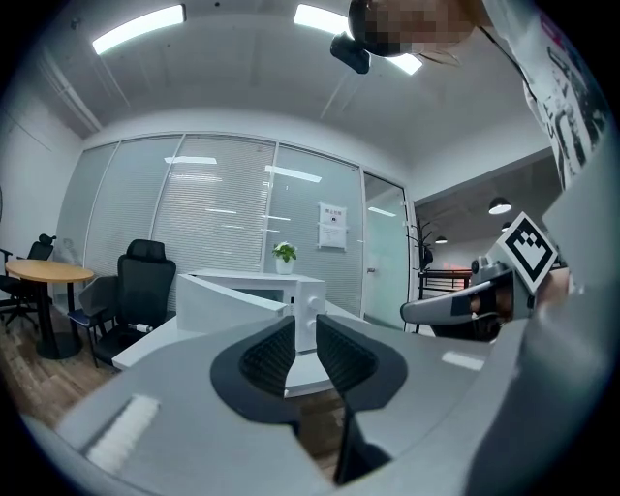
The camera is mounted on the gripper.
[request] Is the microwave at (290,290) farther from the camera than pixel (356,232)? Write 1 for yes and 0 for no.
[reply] 0
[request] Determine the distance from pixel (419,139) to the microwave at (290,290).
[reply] 331.7 centimetres
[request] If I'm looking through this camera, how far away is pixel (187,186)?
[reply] 111.3 centimetres
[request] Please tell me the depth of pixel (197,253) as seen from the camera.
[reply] 109.7 centimetres
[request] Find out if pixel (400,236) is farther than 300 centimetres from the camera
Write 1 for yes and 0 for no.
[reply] 0
